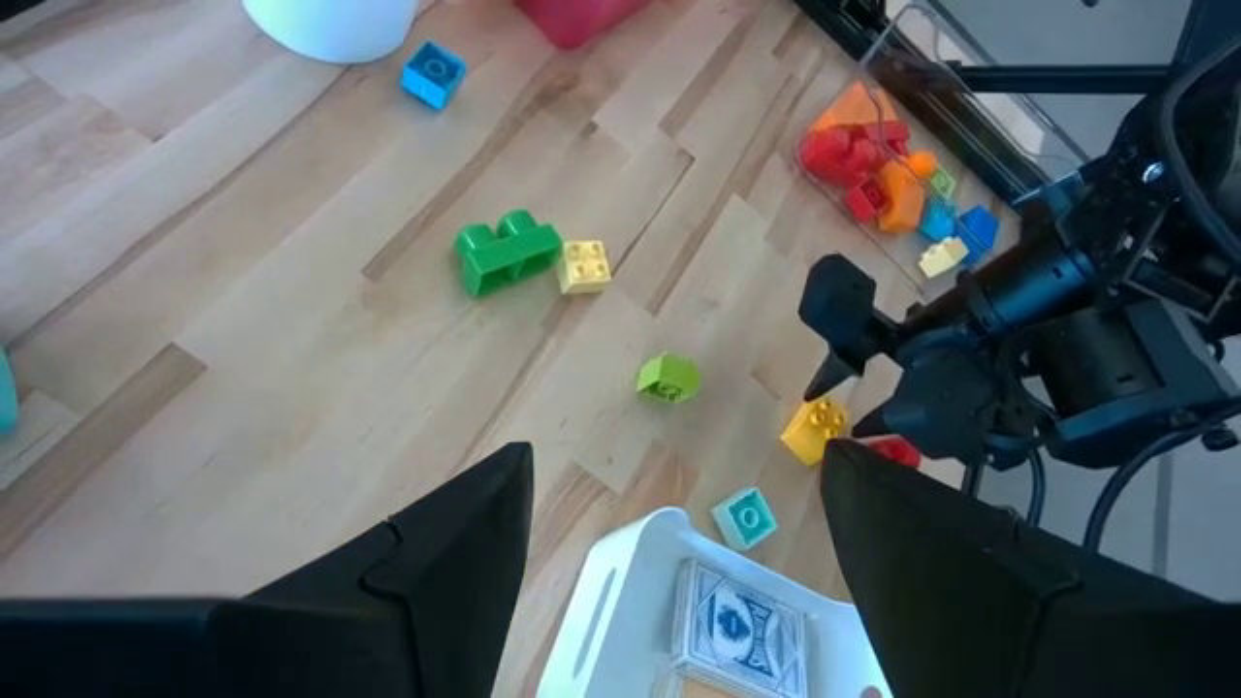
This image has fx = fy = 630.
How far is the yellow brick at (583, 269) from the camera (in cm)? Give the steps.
Physical size ~ 3.6 cm
Edges: (583, 241), (583, 291)
Apparent size = 291 - 241 = 50 px
Depth = focal length * physical size / apparent size = 630 * 3.6 / 50 = 45.4 cm
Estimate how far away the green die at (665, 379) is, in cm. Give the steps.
Physical size ~ 4.1 cm
Edges: (638, 379), (699, 379)
Apparent size = 699 - 638 = 61 px
Depth = focal length * physical size / apparent size = 630 * 4.1 / 61 = 42.3 cm
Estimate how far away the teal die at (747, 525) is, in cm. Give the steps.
Physical size ~ 3.6 cm
Edges: (733, 495), (757, 544)
Apparent size = sqrt((757 - 733)**2 + (544 - 495)**2) = 55 px
Depth = focal length * physical size / apparent size = 630 * 3.6 / 55 = 41.2 cm
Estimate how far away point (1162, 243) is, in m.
0.295
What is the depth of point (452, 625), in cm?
6.9
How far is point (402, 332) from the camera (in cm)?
38.9
